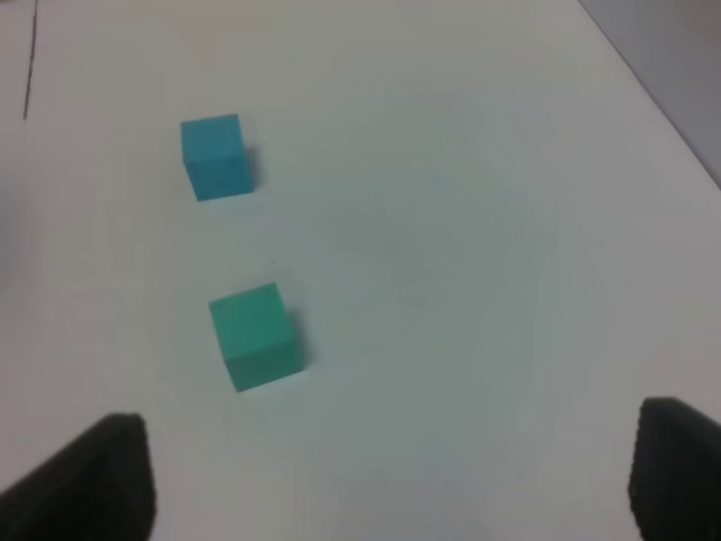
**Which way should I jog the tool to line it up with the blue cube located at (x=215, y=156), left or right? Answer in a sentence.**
To bring the tool in line with the blue cube located at (x=215, y=156), nudge it left.

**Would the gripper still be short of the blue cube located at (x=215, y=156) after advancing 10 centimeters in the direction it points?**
Yes

